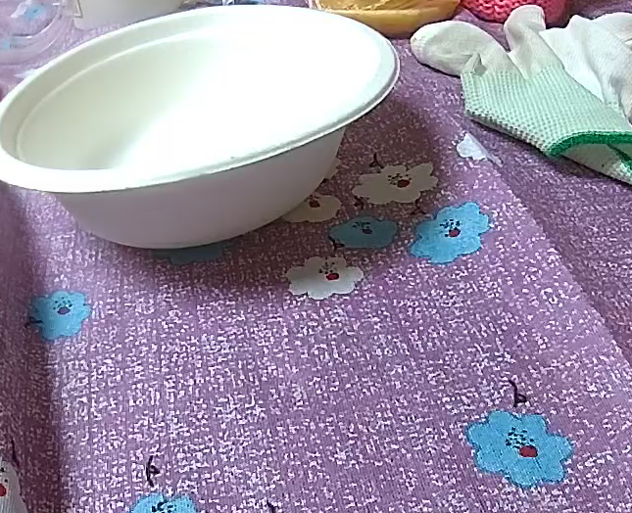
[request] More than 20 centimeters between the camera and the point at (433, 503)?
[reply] nope
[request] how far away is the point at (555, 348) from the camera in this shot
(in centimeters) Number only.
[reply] 14
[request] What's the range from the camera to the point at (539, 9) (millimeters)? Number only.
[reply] 296
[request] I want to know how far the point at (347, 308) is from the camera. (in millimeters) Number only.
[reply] 162
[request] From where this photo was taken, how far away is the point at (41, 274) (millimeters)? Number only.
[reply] 184
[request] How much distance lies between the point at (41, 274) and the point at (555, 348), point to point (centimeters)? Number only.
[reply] 16
